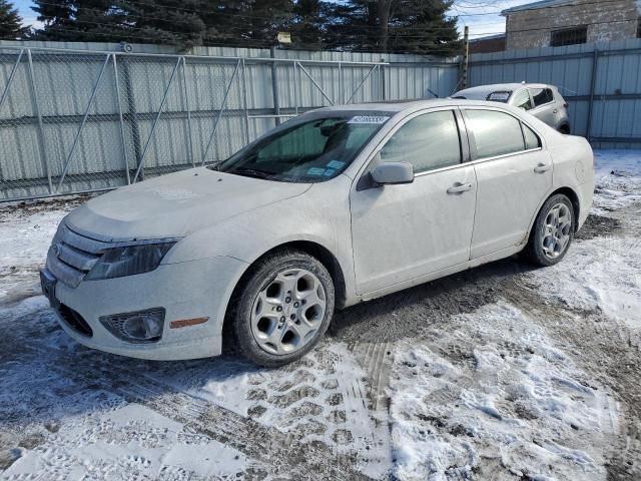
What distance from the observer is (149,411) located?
9.45 ft

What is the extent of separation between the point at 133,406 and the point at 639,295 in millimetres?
3917

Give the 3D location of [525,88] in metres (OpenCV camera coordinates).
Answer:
(4.52, -3.35, 11.65)

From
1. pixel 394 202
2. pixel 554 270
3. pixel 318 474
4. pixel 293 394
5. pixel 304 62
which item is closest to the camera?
pixel 318 474

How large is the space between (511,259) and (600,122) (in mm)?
11513

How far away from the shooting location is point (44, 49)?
8625 millimetres

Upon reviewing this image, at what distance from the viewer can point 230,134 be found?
12.0 meters

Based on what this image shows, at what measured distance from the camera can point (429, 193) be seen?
12.5 feet

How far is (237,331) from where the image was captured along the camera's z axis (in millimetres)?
3039

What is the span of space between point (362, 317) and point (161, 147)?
26.7ft

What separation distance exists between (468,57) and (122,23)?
12410mm

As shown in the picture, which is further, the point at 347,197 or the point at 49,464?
the point at 347,197

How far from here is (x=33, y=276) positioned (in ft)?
16.9

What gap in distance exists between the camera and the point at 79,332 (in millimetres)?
3057

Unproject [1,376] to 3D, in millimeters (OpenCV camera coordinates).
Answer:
(-1971, 838, 3262)

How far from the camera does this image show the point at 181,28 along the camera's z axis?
1811 centimetres

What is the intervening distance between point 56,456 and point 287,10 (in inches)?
953

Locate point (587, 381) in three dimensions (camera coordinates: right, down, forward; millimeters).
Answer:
(1558, 821, 3082)

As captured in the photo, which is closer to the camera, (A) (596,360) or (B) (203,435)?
(B) (203,435)

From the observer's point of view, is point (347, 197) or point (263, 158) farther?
point (263, 158)

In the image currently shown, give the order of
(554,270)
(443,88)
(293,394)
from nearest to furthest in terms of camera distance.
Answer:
(293,394)
(554,270)
(443,88)

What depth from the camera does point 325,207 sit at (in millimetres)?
3320

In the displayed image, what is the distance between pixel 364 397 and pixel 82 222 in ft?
6.51
